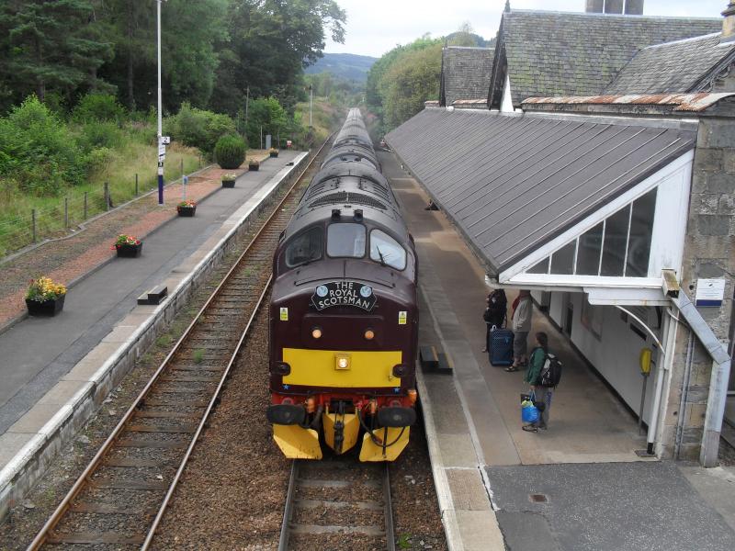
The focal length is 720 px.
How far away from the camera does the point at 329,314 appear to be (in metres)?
9.41

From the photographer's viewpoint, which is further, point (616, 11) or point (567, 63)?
point (616, 11)

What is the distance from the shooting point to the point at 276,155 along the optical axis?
174ft

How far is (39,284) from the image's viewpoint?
15219mm

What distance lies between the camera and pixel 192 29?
55.2 meters

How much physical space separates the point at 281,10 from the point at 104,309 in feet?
197

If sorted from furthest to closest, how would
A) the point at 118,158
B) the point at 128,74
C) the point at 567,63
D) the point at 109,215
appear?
the point at 128,74, the point at 118,158, the point at 109,215, the point at 567,63

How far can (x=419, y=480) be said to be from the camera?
988 centimetres

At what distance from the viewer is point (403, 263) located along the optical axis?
10500mm

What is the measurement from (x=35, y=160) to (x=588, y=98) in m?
23.2

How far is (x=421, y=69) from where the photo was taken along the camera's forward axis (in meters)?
58.7

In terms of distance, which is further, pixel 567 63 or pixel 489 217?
pixel 567 63

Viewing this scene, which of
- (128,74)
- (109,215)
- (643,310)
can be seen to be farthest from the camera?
(128,74)

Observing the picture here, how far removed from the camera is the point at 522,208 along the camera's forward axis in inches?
431

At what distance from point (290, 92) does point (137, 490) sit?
6734 centimetres

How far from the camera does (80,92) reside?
48.4 m

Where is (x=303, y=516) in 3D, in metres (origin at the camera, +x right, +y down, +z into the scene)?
(-0.78, 2.96, 8.86)

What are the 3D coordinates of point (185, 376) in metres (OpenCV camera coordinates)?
(-3.33, 1.86, 13.20)

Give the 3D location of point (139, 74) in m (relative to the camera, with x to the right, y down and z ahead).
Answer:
(-17.98, -15.81, 56.88)

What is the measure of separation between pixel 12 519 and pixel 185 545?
2.21 meters

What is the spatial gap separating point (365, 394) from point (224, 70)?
66.4 meters

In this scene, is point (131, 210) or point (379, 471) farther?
point (131, 210)

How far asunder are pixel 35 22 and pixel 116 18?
12.8 m
